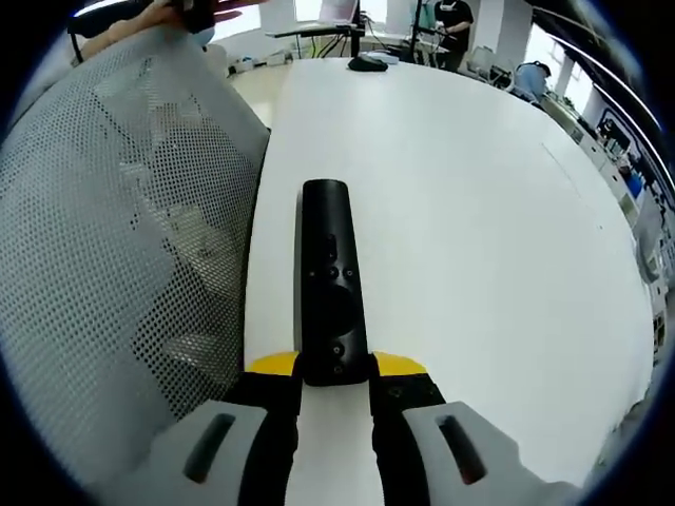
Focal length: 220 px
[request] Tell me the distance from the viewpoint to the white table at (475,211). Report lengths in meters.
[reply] approx. 0.181 meters
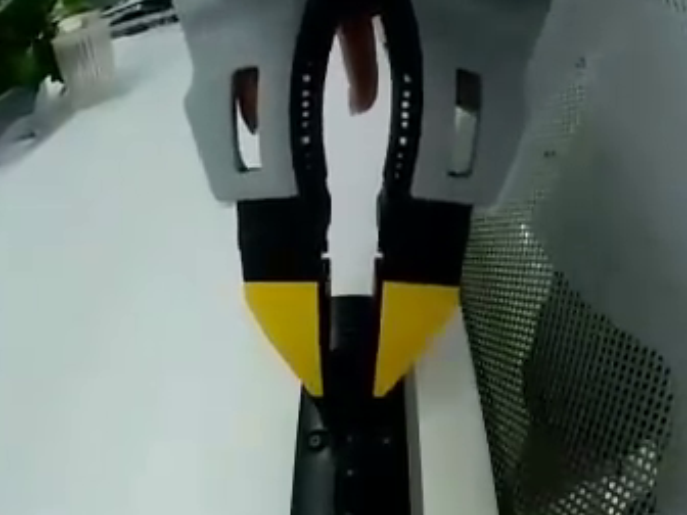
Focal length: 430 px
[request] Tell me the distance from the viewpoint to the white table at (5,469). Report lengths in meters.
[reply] approx. 0.128 meters
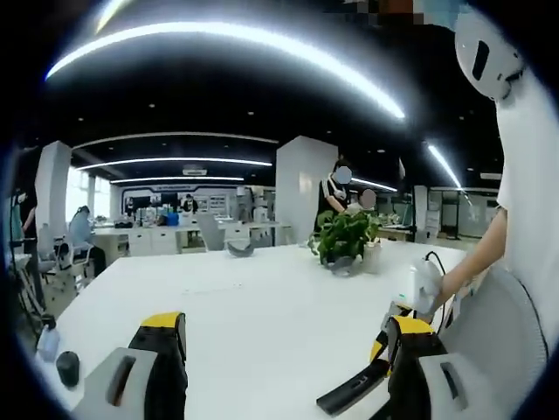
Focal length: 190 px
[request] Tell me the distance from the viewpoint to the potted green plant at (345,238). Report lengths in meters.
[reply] approx. 0.821 meters
